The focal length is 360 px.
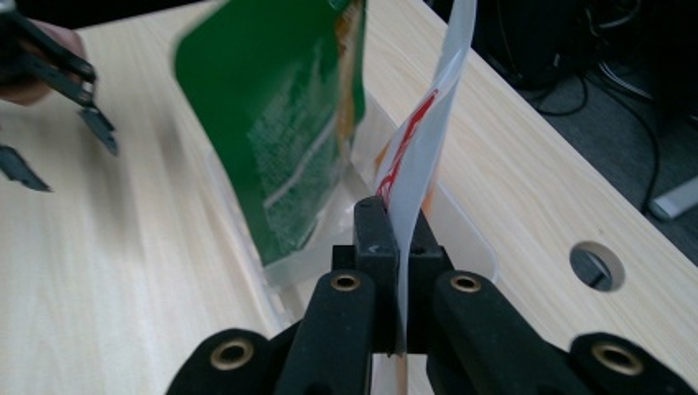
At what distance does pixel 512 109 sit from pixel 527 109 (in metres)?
0.018

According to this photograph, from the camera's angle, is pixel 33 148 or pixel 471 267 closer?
pixel 471 267

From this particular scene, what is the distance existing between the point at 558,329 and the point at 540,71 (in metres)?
1.316

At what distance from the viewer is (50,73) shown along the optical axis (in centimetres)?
26.8

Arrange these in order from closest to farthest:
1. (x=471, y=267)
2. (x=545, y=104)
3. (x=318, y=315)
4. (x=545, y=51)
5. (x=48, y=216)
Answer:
(x=318, y=315), (x=471, y=267), (x=48, y=216), (x=545, y=51), (x=545, y=104)

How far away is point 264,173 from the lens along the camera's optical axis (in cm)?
18.6

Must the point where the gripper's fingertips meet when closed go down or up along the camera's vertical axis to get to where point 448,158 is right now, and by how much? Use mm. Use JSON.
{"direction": "up", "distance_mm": 48}

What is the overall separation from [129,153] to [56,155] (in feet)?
0.243

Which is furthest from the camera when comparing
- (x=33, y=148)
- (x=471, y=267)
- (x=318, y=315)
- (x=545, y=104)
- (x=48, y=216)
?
(x=545, y=104)

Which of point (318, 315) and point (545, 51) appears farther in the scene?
point (545, 51)

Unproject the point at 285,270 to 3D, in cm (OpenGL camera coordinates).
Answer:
(-4.9, -5.7, -27.8)

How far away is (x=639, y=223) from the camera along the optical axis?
0.357 metres

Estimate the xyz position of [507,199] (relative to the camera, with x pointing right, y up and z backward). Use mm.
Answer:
(162, -3, -364)

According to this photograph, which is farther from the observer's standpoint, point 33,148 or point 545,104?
point 545,104

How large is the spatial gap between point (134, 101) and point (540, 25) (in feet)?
4.286

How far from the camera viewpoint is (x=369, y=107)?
0.308m

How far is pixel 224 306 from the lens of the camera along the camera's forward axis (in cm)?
29.8

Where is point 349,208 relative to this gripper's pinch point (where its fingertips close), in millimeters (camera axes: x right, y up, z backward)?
(-8, -4, -238)

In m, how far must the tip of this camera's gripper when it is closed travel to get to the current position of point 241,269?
0.234

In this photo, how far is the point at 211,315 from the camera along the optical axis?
0.294 metres

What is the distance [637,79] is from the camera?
4.663 ft

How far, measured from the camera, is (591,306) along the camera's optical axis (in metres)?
0.311

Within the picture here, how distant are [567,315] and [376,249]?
11.99 inches

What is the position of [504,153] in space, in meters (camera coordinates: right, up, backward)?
(0.172, 0.048, -0.394)

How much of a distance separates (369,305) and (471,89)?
1.432 ft

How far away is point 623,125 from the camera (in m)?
1.337

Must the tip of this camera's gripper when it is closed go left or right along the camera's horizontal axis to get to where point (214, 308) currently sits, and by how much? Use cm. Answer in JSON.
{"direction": "left", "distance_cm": 12.0}
